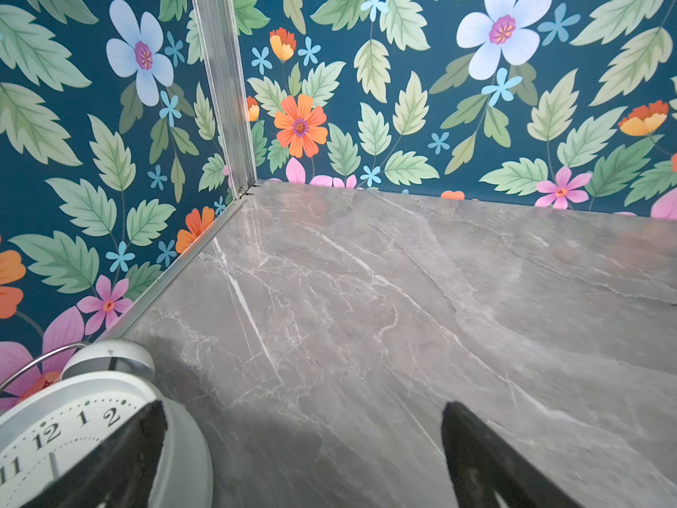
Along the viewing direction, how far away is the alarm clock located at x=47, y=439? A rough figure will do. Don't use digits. twelve centimetres
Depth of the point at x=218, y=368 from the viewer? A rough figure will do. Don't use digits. twenty-one centimetres
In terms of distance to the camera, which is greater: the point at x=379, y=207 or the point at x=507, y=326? the point at x=379, y=207
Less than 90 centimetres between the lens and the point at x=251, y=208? yes
